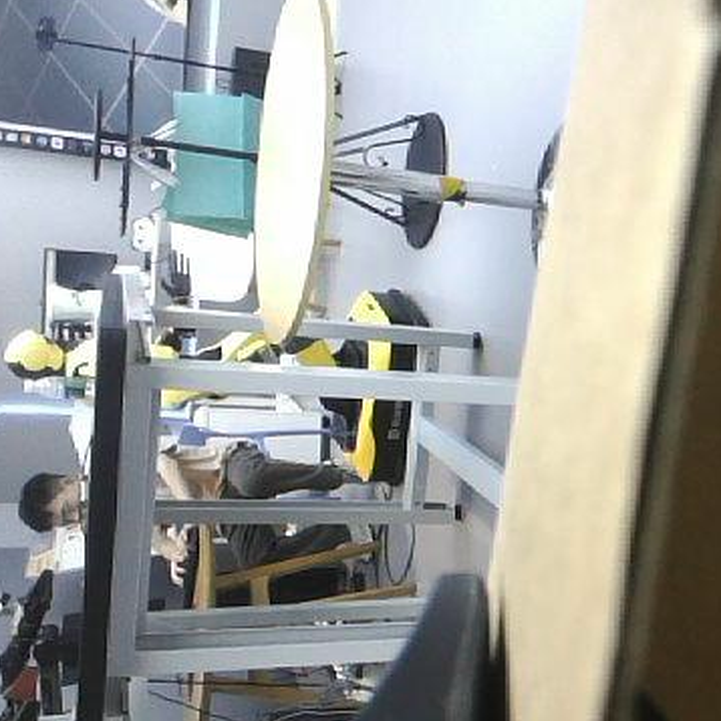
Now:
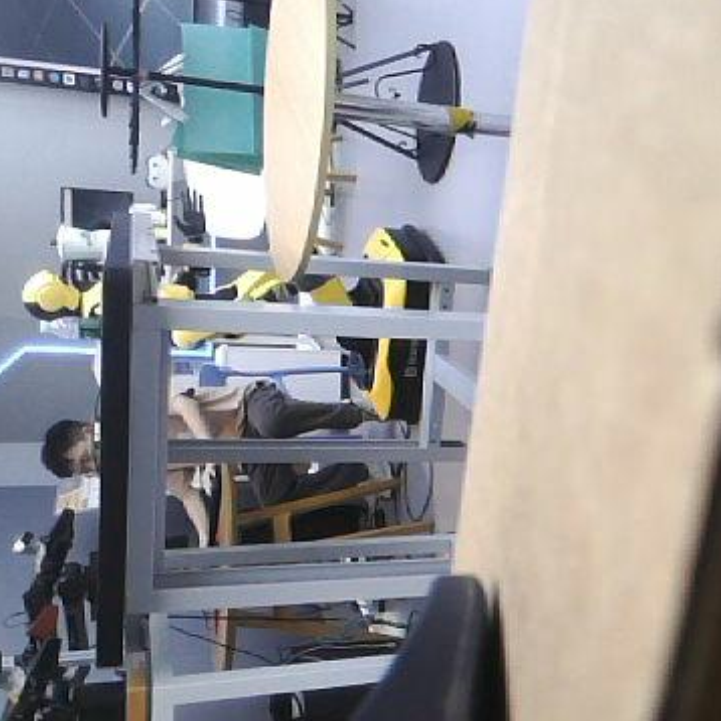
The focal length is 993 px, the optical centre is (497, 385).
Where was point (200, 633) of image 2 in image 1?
[177, 698]
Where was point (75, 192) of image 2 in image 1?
[59, 254]
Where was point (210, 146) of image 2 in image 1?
[198, 209]
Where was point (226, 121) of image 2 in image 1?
[216, 186]
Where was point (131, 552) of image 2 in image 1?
[115, 612]
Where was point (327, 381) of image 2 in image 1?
[307, 443]
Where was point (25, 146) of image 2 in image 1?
[11, 207]
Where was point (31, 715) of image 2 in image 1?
out of view
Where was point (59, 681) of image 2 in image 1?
out of view
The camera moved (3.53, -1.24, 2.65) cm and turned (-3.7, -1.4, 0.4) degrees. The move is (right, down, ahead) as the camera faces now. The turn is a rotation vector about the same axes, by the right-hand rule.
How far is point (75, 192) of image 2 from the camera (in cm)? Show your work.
In image 1: (59, 254)
Lens distortion: small
With the camera's turn undone = (59, 254) rotated by (3.7, 1.4, -0.4) degrees = (82, 193)
Disparity in x = 82 − 75 = 7 px, too small to triangulate
Depth by eye ≈ 552.7 cm
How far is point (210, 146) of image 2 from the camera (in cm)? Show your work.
In image 1: (198, 209)
Lens distortion: small
With the camera's turn undone = (198, 209) rotated by (3.7, 1.4, -0.4) degrees = (219, 146)
Disparity in x = 219 − 210 = 9 px, too small to triangulate
Depth by eye ≈ 481.6 cm
